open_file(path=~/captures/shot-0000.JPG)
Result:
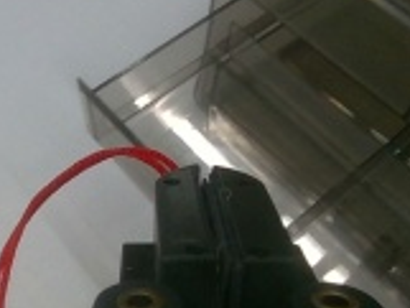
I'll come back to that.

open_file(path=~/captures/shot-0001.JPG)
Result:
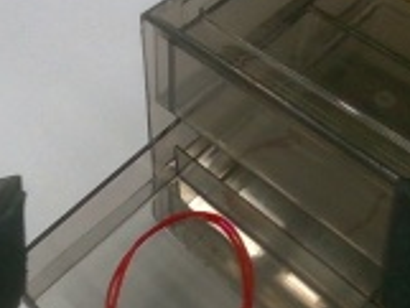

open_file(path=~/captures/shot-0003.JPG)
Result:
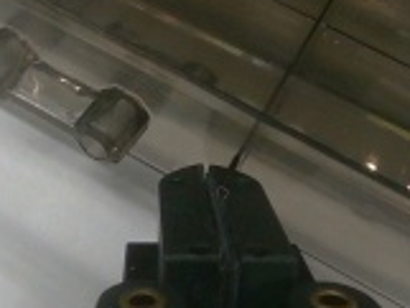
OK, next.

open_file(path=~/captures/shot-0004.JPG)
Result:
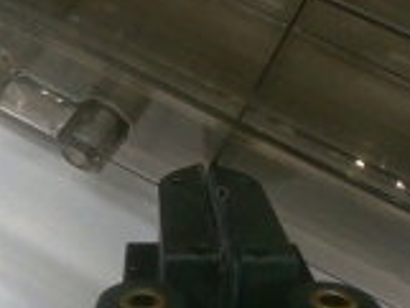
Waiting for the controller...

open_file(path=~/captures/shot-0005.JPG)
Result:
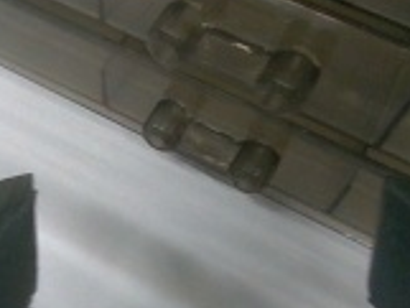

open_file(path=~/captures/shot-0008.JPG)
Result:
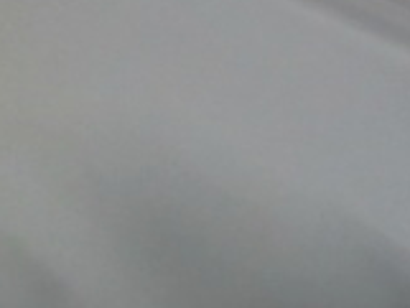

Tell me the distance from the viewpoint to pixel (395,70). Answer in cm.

19.2 cm

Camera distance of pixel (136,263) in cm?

14.1 cm

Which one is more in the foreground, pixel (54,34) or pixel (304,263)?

pixel (304,263)

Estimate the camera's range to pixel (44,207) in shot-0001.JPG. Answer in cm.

22.5 cm

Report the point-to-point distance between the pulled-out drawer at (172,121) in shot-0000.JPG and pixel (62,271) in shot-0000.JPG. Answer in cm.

8.5 cm

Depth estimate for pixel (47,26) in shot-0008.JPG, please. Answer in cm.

19.3 cm

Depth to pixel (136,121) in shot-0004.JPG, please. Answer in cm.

9.3 cm

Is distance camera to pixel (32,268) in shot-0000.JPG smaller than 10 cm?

no

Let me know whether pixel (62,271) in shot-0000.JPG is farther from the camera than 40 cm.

no

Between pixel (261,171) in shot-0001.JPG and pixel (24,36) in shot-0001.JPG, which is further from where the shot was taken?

pixel (24,36) in shot-0001.JPG

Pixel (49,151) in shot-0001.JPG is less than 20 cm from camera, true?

no

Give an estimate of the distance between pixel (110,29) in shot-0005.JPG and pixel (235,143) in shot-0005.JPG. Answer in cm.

4.3 cm

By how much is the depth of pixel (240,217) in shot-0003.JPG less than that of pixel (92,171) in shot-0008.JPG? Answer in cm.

7.5 cm

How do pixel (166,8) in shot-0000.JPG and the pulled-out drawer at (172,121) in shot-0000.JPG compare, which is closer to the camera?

the pulled-out drawer at (172,121) in shot-0000.JPG

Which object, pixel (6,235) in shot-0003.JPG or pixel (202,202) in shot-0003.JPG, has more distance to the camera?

pixel (6,235) in shot-0003.JPG

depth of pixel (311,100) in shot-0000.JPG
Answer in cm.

20.2 cm

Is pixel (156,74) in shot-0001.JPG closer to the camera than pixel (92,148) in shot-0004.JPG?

no

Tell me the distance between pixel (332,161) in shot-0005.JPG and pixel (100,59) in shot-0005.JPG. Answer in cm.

6.5 cm

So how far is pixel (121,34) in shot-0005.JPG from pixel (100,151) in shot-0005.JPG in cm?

4.1 cm

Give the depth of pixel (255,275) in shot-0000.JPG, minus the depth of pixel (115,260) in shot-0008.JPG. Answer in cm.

-6.4 cm

